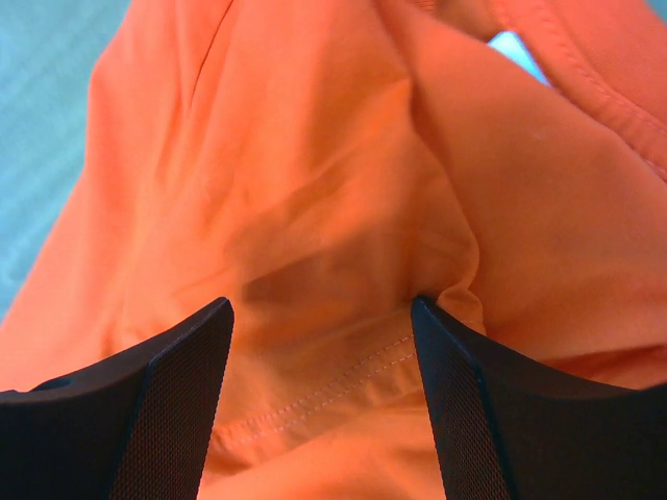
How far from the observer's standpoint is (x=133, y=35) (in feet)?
0.526

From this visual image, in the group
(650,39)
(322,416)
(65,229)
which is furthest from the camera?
(65,229)

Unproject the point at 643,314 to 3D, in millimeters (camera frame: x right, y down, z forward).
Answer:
(92, 19, 121)

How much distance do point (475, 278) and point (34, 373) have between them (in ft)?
0.798

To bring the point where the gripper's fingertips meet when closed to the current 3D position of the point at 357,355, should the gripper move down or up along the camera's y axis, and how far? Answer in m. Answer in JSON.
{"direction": "down", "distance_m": 0.019}

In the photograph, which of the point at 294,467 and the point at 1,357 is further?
the point at 1,357

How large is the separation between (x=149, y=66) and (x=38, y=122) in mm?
80

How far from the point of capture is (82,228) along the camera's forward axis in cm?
19.2

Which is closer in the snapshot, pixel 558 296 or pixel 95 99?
pixel 558 296

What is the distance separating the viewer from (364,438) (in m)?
0.161

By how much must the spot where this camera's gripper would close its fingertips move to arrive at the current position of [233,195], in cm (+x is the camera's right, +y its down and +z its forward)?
(-3.2, -4.1, 0.3)

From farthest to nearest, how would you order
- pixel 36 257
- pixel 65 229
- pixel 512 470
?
pixel 36 257 → pixel 65 229 → pixel 512 470

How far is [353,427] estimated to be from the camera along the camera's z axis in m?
0.161

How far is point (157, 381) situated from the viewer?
8.9cm

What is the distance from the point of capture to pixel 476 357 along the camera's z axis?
89 mm

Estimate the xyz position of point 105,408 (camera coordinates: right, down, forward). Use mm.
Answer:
(-40, 27, 69)

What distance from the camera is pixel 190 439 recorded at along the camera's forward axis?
0.348 ft

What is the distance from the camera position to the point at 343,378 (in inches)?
6.08

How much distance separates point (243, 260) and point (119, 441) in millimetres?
86

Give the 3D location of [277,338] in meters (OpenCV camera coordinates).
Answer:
(-0.022, 0.033, 0.155)

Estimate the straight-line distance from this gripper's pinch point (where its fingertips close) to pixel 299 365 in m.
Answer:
0.025

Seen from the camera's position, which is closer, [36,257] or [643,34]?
[643,34]

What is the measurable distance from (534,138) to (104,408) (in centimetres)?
12.8

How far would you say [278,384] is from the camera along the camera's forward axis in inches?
6.29

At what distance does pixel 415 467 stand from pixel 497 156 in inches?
4.66

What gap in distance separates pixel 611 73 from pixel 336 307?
0.360 ft

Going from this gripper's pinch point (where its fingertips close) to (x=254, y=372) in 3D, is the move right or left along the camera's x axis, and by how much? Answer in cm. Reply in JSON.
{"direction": "left", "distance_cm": 2.6}
